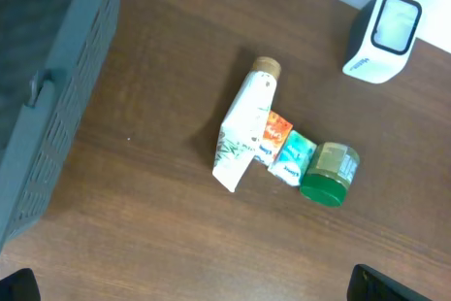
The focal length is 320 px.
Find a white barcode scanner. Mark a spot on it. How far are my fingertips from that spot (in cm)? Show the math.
Where the fingertips would meet: at (193, 284), depth ≈ 9.5 cm
White barcode scanner: at (385, 23), depth ≈ 50.6 cm
Ahead = object depth - fingertip depth = 50.6 - 9.5 = 41.1 cm
Right of the fingertips ≈ 30.8 cm
Down from the fingertips ≈ -27.7 cm
Total distance = √(ahead² + right² + down²) = √(41.1² + 30.8² + (-27.7)²) = 58.4 cm
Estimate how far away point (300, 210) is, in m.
0.514
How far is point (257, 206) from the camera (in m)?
0.500
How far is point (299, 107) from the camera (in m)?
0.538
